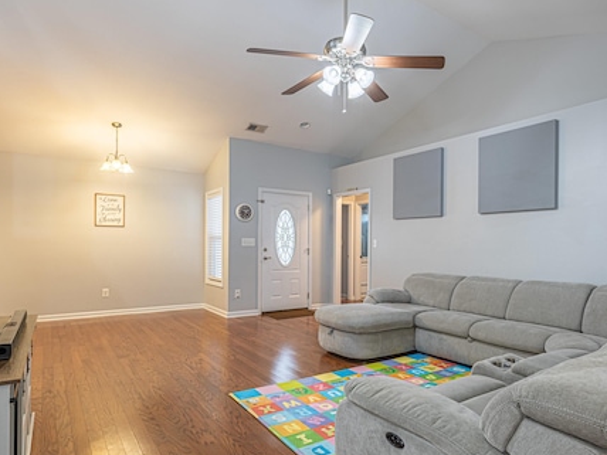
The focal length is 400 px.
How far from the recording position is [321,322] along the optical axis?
4226 mm

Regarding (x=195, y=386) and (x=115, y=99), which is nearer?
(x=195, y=386)

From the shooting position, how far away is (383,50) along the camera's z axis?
4.79 meters

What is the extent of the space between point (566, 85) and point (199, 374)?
4865mm

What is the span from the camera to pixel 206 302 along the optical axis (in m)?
7.52

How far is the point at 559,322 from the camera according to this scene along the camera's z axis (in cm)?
340

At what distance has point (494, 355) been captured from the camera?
337 cm

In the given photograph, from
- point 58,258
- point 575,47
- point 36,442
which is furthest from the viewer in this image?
point 58,258

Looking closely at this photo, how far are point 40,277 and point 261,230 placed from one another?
3350 millimetres

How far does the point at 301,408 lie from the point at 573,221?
3270 mm

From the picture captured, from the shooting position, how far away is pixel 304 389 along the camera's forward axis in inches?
127

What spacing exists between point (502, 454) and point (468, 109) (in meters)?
5.09

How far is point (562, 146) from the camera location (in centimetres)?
397

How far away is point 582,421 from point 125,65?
515cm

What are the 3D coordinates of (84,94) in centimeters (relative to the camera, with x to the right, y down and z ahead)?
(-257, -157, 518)

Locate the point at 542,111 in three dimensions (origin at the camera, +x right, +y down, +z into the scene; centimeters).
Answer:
(278, -134, 443)

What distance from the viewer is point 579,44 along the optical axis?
13.5 feet

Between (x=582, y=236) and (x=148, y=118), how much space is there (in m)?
5.53

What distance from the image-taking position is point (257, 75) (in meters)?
5.08

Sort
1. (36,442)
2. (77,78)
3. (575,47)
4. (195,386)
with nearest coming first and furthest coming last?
(36,442) → (195,386) → (575,47) → (77,78)

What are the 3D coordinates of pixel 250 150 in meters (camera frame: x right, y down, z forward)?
(-0.83, -1.24, 6.77)

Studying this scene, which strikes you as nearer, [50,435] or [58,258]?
[50,435]

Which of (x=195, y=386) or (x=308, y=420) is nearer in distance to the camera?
(x=308, y=420)
